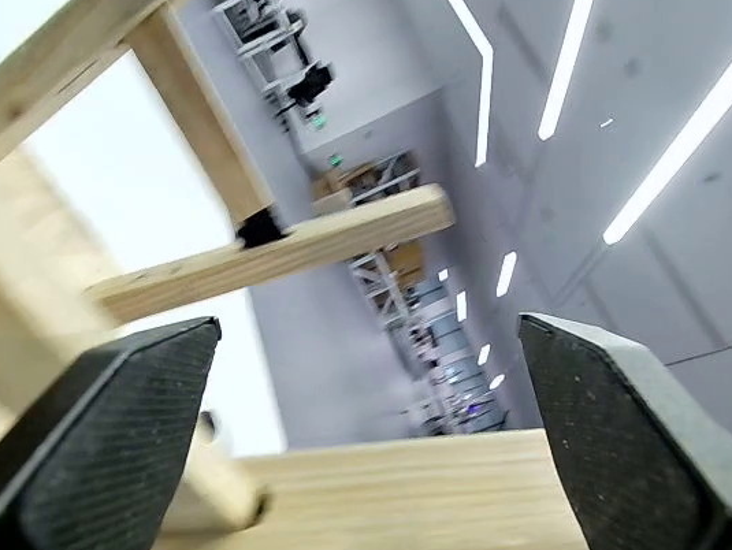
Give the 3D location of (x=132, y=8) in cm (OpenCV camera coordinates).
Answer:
(-9.4, -10.6, 17.2)

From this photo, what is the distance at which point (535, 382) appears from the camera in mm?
93

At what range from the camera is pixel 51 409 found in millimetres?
53

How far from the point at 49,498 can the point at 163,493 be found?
0.091 feet

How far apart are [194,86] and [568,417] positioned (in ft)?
0.637

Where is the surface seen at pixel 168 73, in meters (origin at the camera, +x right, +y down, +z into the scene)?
(-0.087, -0.089, 0.189)

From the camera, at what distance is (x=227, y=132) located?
7.51 inches

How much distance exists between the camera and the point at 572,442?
75mm

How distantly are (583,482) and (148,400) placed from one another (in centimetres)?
7.6

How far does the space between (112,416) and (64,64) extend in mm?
181

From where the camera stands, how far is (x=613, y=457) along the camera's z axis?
0.063m

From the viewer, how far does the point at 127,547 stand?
0.061m

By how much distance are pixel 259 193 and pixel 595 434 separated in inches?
6.38

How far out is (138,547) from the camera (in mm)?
63

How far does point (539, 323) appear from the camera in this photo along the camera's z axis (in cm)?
9.4

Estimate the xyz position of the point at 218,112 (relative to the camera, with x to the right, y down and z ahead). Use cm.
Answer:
(-6.6, -7.2, 19.1)

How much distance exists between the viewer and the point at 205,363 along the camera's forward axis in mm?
92

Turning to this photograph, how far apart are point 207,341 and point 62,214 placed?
0.274m
